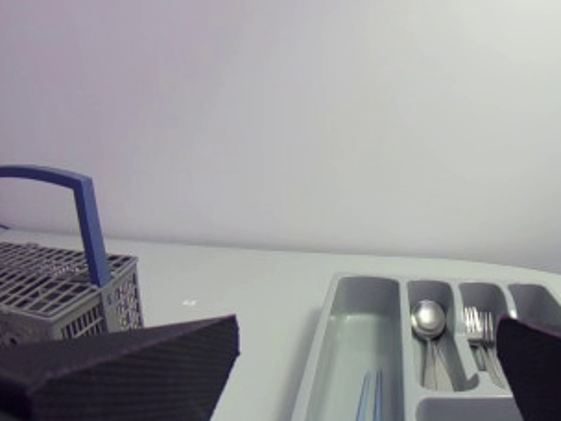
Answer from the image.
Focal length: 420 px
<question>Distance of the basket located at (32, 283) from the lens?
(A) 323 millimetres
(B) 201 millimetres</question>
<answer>A</answer>
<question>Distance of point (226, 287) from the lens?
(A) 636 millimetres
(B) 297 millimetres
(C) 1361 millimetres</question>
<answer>A</answer>
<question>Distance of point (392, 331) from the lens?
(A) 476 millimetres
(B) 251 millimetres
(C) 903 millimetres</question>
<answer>A</answer>
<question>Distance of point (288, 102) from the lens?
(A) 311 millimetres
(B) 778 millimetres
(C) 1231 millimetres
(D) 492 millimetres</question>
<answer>B</answer>
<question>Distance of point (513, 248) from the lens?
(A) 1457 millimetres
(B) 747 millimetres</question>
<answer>B</answer>
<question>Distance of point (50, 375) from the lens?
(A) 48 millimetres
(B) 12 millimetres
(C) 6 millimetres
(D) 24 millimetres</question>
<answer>A</answer>
